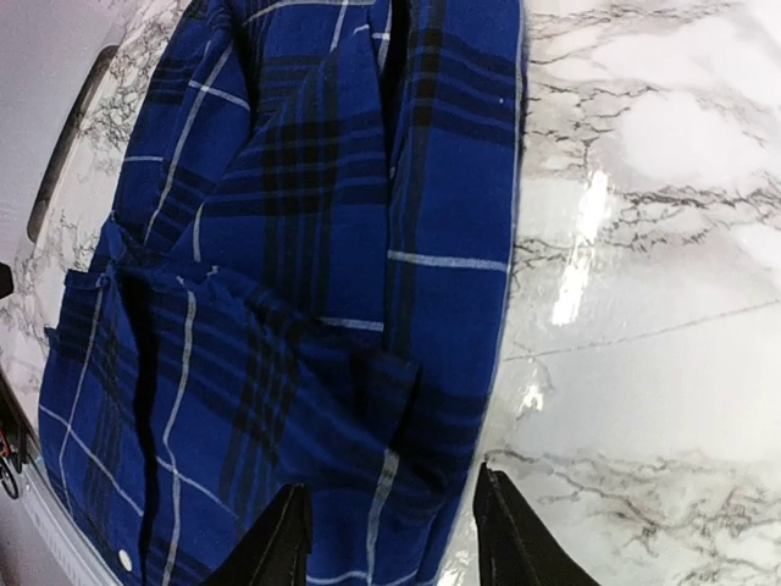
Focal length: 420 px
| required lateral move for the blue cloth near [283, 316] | Left |
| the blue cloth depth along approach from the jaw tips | 56 mm |
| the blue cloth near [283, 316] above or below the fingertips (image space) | Above |
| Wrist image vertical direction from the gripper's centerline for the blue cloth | Up |
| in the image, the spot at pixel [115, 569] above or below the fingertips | Below |
